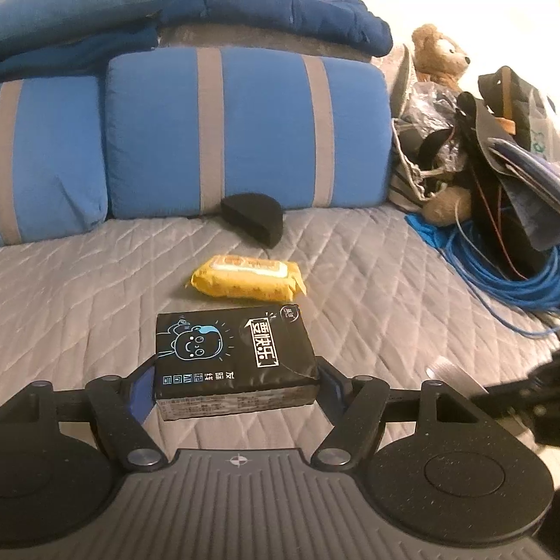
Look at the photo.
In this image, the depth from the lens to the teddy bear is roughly 24.2 inches.
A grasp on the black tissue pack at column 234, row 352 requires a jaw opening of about 2.6 inches.
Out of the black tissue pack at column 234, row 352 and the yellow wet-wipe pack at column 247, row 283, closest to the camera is the black tissue pack.
